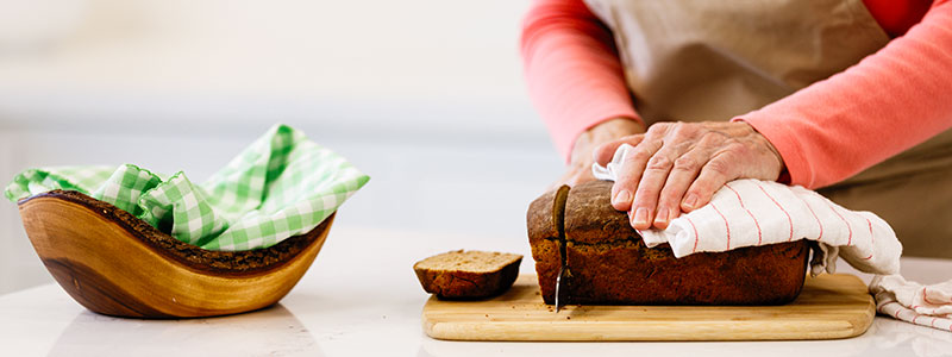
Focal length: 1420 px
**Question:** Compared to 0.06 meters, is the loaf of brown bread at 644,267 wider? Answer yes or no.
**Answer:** Yes.

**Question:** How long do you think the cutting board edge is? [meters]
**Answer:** 0.37 meters.

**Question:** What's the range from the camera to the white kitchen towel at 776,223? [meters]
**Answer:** 1.20 meters.

